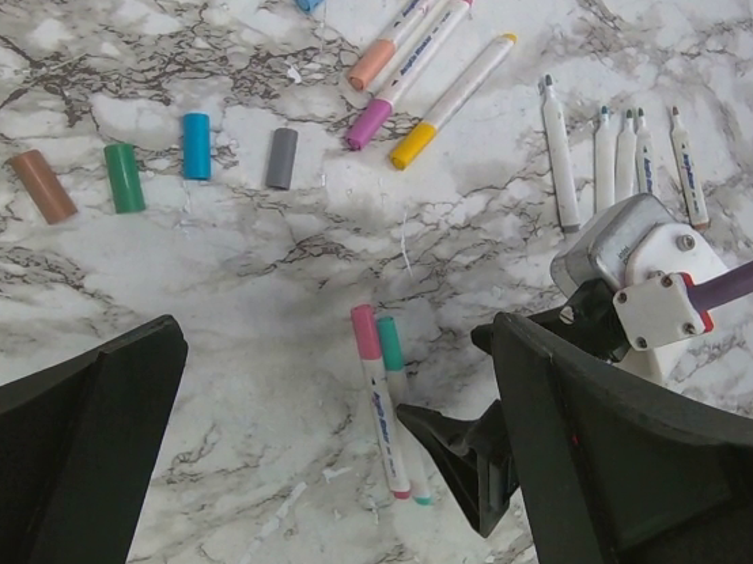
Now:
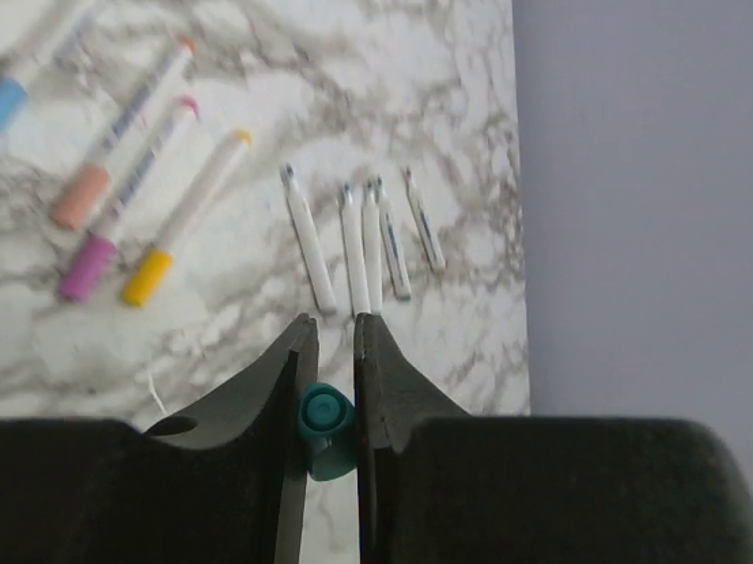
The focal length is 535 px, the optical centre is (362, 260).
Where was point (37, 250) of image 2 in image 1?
[334, 102]
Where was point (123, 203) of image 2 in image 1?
[402, 75]
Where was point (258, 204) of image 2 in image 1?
[515, 107]
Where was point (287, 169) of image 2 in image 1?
[546, 79]
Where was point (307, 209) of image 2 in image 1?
[562, 120]
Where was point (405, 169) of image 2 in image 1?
[671, 107]
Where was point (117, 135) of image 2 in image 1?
[405, 17]
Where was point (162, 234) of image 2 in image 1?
[428, 112]
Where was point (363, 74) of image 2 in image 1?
[635, 0]
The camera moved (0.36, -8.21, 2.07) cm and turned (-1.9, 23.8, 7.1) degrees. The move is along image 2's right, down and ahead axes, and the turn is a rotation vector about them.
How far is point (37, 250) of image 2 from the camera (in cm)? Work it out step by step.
Same point in image 1: (334, 102)
Lens distortion: small
Without the rotation = (334, 102) rotated by (1.9, -23.8, -7.1) degrees = (66, 81)
Shift in y = 81 - 250 = -169 px
Pixels from centre = 81 - 260 = -179 px
Depth = (focal length * move down - pixels from centre * move ahead) / shift = (535 * (-8.21) - (-179) * 2.07) / (-169) = (-4392.35 - (-370.53)) / (-169) = -4021.82 / (-169) = 23.8 cm
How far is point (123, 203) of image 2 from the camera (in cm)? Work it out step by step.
Same point in image 1: (402, 75)
Lens distortion: small
Without the rotation = (402, 75) rotated by (1.9, -23.8, -7.1) degrees = (145, 52)
Shift in y = 52 - 203 = -151 px
Pixels from centre = 52 - 260 = -208 px
Depth = (focal length * move down - pixels from centre * move ahead) / shift = (535 * (-8.21) - (-208) * 2.07) / (-151) = (-4392.35 - (-430.56)) / (-151) = -3961.79 / (-151) = 26.2 cm
